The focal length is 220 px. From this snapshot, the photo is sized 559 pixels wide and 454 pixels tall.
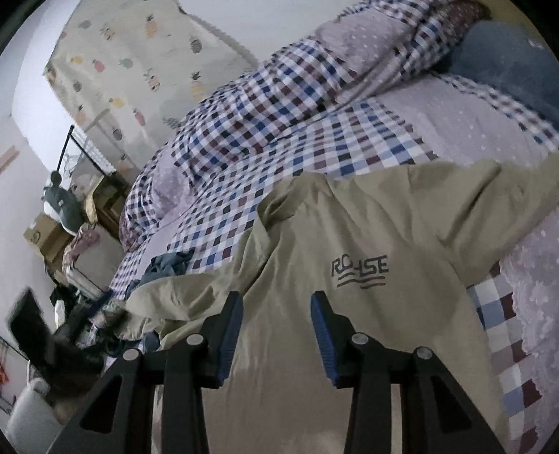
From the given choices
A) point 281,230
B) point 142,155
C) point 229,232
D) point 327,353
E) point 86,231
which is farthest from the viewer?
point 142,155

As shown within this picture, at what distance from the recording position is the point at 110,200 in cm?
122.0

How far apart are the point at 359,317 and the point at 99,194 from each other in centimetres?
166.6

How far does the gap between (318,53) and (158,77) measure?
925mm

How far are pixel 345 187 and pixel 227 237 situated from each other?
253mm

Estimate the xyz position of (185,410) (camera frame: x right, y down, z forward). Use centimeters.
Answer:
(-2.6, 5.0, 4.2)

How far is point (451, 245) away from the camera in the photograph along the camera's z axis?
7.23 inches

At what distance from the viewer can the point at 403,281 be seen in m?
0.199

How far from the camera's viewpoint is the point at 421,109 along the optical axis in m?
0.362

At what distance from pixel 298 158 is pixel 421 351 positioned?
466 mm

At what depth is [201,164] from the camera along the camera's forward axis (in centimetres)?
71.1

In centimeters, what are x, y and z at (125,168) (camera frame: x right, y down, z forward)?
(-111.2, -44.5, 130.3)

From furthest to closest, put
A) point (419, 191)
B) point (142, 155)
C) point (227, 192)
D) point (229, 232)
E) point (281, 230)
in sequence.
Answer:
point (142, 155) → point (227, 192) → point (229, 232) → point (281, 230) → point (419, 191)

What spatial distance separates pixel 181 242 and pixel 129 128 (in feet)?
3.593

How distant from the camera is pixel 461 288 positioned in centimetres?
15.3

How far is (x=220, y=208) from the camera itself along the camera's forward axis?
0.563 m

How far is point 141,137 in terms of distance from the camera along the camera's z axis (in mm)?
1134

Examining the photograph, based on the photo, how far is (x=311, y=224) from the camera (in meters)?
0.324

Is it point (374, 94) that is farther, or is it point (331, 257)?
point (374, 94)

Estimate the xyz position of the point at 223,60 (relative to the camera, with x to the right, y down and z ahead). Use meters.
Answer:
(-0.269, -0.823, 0.845)

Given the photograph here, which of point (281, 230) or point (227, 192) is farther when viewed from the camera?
point (227, 192)

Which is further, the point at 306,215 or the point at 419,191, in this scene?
the point at 306,215

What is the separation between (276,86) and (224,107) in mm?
193
